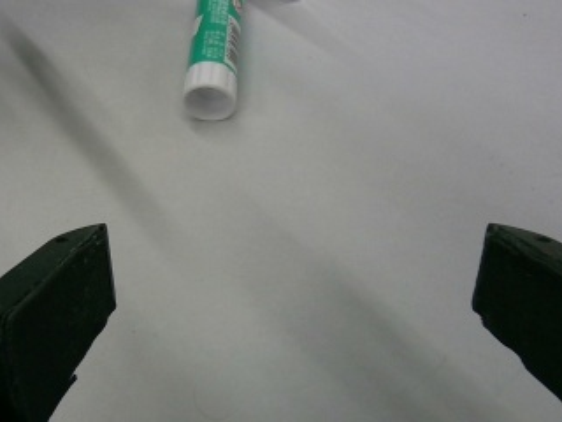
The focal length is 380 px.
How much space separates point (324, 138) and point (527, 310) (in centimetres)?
12.1

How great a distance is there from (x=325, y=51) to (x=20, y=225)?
0.176m

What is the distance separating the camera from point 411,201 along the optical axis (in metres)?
0.166

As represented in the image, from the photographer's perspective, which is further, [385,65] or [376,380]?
[385,65]

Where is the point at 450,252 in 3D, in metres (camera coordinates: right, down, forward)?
(0.067, 0.016, 0.156)

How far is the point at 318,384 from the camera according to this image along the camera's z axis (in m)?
0.136

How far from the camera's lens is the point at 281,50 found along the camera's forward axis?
0.210m

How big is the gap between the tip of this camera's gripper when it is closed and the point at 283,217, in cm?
5.3

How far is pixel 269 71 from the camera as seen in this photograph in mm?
203

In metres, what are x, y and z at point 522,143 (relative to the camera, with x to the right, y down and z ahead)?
(0.108, -0.030, 0.177)

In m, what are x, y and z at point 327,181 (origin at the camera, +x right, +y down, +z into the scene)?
(0.020, -0.013, 0.172)

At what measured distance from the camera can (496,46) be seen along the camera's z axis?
0.203 meters

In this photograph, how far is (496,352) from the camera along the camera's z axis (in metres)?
0.139

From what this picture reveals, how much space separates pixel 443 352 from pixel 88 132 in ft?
0.619

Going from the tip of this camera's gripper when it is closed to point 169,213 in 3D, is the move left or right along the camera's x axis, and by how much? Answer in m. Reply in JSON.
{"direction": "left", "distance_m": 0.052}

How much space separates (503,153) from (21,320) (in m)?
0.187

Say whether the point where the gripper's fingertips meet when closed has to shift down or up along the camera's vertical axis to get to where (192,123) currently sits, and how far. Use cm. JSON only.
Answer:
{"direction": "up", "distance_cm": 5.0}

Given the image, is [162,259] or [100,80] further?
[100,80]

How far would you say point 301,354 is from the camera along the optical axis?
14.1cm

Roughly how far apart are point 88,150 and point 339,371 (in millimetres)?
155

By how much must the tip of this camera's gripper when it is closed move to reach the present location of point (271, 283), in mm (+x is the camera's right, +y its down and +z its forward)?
(-6, 23, 40)

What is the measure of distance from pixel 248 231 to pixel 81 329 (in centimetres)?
9.3

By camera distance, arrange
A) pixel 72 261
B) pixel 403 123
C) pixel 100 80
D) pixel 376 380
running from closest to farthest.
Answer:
pixel 72 261, pixel 376 380, pixel 403 123, pixel 100 80

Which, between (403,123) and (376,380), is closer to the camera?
(376,380)

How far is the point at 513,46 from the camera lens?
20.2cm

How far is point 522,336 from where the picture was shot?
81 millimetres

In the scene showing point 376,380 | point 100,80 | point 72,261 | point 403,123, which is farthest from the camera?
point 100,80
